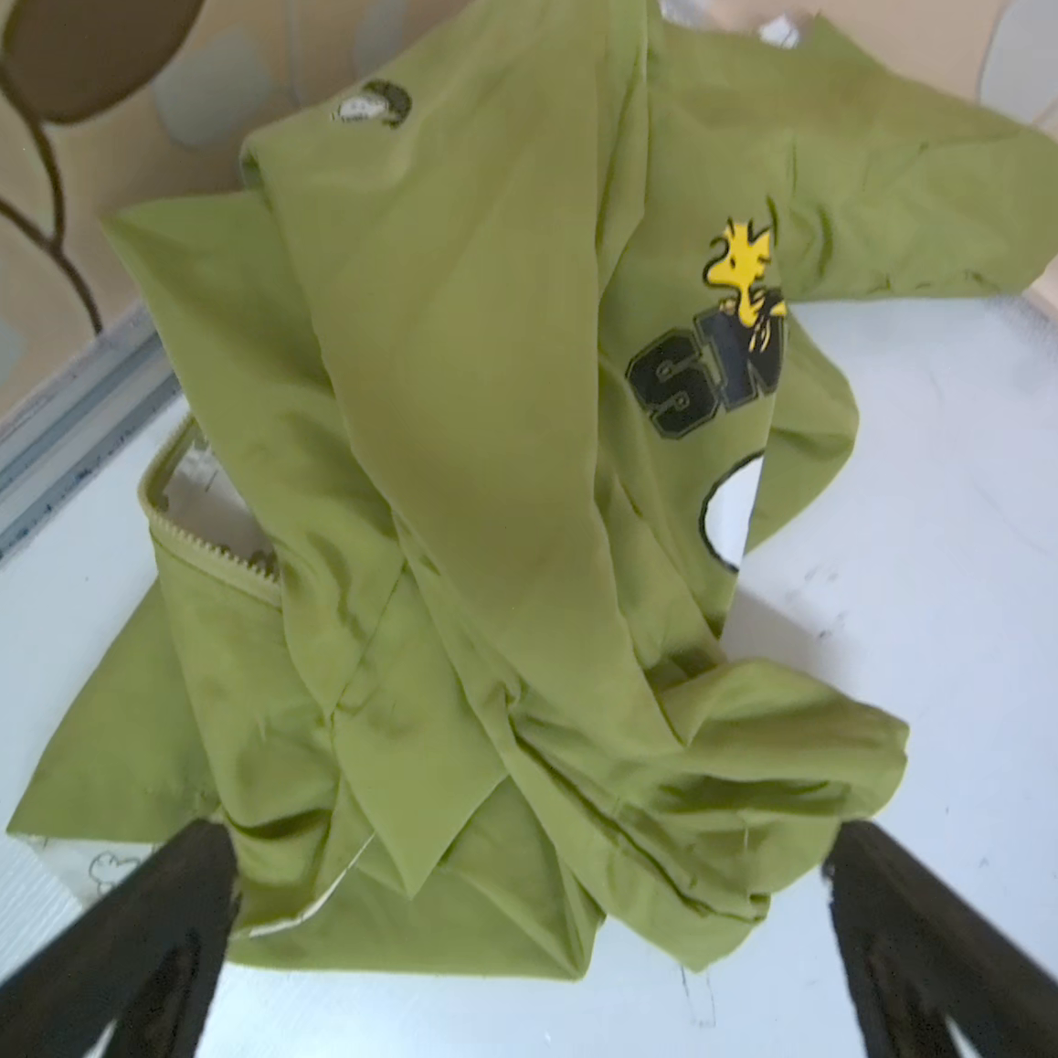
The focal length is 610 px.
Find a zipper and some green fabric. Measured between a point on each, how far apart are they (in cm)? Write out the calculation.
Zipper: pixel (252, 572), depth ~ 23.0 cm
Green fabric: pixel (471, 321), depth ~ 21.8 cm
Difference in the image plane ~ 11.9 cm
Depth difference = 23.0 - 21.8 = 1.2 cm
Straight-line distance = sqrt(difference in the image plane**2 + depth difference**2) = sqrt(11.9**2 + 1.2**2) = 12.0 cm
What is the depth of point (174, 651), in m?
0.235
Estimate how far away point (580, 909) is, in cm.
23.9
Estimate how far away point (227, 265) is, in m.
0.271
